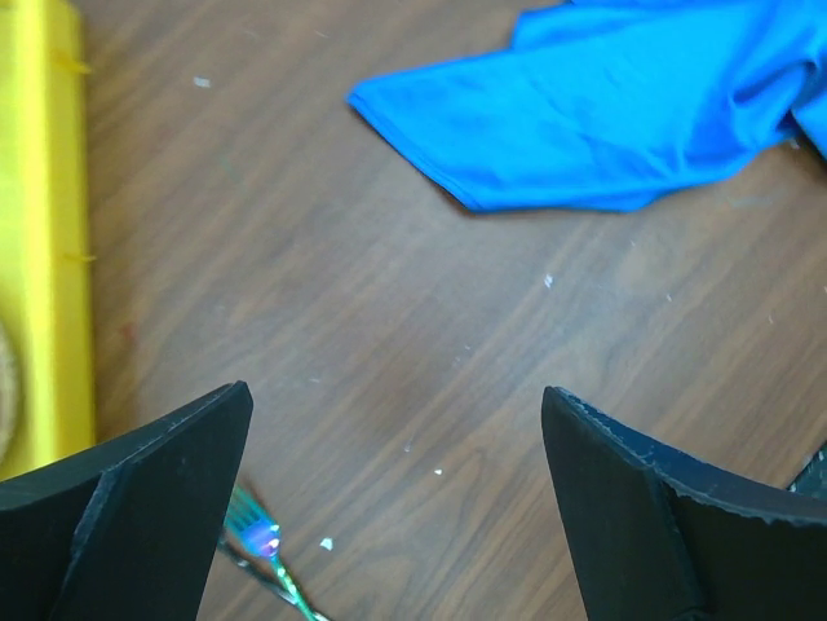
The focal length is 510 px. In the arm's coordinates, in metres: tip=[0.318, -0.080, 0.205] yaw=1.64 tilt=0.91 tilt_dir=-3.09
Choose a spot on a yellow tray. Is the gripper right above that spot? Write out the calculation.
Yellow tray: at (44, 259)
Spot straight below the gripper: (397, 370)
Offset right in the image ≈ -0.192 m
Offset up in the image ≈ 0.062 m
Image right, in the arm's axes = (cos(yaw), sin(yaw)) = (cos(1.64), sin(1.64)) = (-0.069, 0.998)
Image up, in the arm's axes = (-sin(yaw), cos(yaw)) = (-0.998, -0.069)
Move = offset right × image right + offset up × image up = -0.192 × (-0.069, 0.998) + 0.062 × (-0.998, -0.069) = (-0.049, -0.196) m
Goal = tip + move = (0.318, -0.080) + (-0.049, -0.196) = (0.269, -0.276) m
Length of the move = √((-0.049)² + (-0.196)²) = 0.202 m
Lined up (within 0.02 m)? 0.202 ≥ 0.02, so no
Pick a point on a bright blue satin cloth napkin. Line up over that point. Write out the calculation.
Bright blue satin cloth napkin: at (618, 104)
Spot straight below the gripper: (397, 370)
Offset right in the image ≈ 0.151 m
Offset up in the image ≈ 0.183 m
Image right, in the arm's axes = (cos(yaw), sin(yaw)) = (cos(1.64), sin(1.64)) = (-0.069, 0.998)
Image up, in the arm's axes = (-sin(yaw), cos(yaw)) = (-0.998, -0.069)
Move = offset right × image right + offset up × image up = 0.151 × (-0.069, 0.998) + 0.183 × (-0.998, -0.069) = (-0.193, 0.138) m
Goal = tip + move = (0.318, -0.080) + (-0.193, 0.138) = (0.125, 0.058) m
Length of the move = √((-0.193)² + 0.138²) = 0.237 m
Already lined up (within 0.02 m)? 0.237 ≥ 0.02, so no
